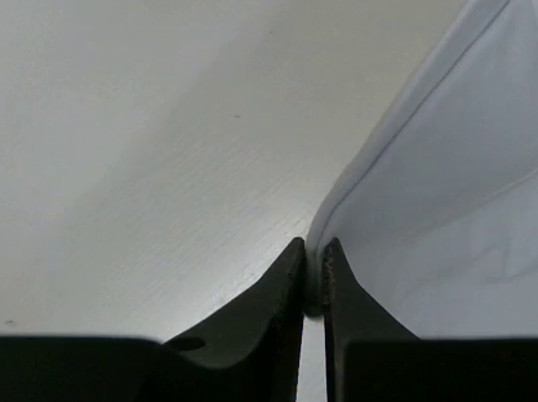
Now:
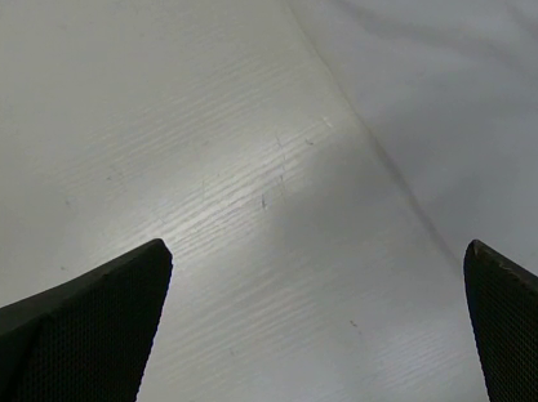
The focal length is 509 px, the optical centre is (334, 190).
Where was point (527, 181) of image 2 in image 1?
[534, 261]
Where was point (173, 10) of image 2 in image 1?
[165, 188]
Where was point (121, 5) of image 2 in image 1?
[118, 195]
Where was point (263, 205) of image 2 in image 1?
hidden
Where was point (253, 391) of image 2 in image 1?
out of view
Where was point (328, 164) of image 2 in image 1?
hidden
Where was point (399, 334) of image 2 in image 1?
out of view
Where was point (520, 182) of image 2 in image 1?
[528, 264]
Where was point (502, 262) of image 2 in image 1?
on the gripper
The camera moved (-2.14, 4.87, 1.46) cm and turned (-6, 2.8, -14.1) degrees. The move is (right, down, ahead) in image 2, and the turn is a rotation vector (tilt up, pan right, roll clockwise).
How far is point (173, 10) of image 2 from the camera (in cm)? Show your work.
In image 1: (165, 188)
Lens distortion: small
With the camera's turn undone = (165, 188) rotated by (6, -2.8, 14.1) degrees = (148, 89)
Shift in y = 89 - 10 = 79 px
Pixels from centre = 89 - 190 = -101 px
Depth = (focal length * move down - pixels from centre * move ahead) / shift = (509 * 4.87 - (-101) * 1.46) / 79 = (2478.83 - (-147.46)) / 79 = 2626.29 / 79 = 33.2 cm
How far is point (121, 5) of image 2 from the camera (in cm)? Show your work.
In image 1: (118, 195)
Lens distortion: small
With the camera's turn undone = (118, 195) rotated by (6, -2.8, 14.1) degrees = (98, 84)
Shift in y = 84 - 5 = 79 px
Pixels from centre = 84 - 190 = -106 px
Depth = (focal length * move down - pixels from centre * move ahead) / shift = (509 * 4.87 - (-106) * 1.46) / 79 = (2478.83 - (-154.76)) / 79 = 2633.59 / 79 = 33.3 cm
